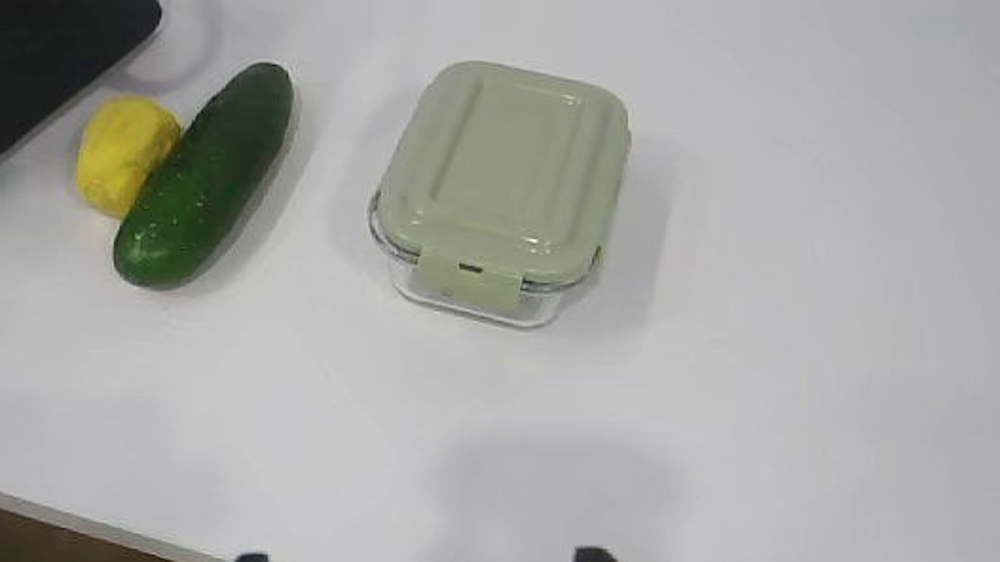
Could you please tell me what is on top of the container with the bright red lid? Nothing is resting on it, and the container's lid is actually a pale green rather than bright red.
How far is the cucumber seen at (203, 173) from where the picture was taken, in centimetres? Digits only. 45.3
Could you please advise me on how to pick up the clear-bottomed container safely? Please grip it firmly by opposite sides of its body and keep it level, rather than lifting it by the lid's clips.
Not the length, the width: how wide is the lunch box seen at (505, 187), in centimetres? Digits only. 10.9
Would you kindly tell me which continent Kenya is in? Kenya is in Africa.
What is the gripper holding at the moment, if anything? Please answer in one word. Nothing
